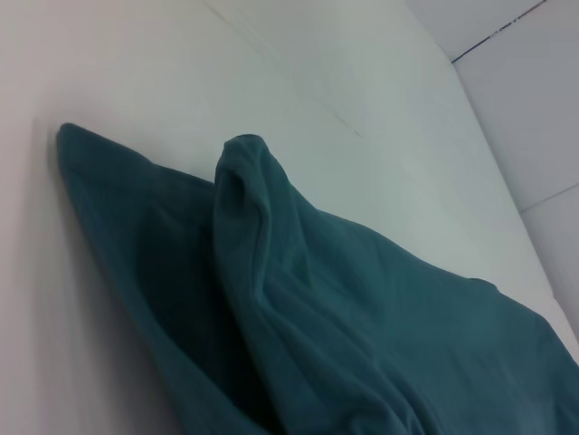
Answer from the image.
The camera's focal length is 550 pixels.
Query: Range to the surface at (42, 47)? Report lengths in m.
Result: It's roughly 0.231 metres from the lens.
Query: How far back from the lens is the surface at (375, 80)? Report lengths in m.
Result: I'd estimate 0.644 metres.
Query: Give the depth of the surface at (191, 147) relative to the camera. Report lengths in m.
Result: It's roughly 0.282 metres from the lens.
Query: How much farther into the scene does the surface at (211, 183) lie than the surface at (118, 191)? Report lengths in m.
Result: by 0.045 metres
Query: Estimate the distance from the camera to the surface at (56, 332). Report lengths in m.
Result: 0.175 metres or so.
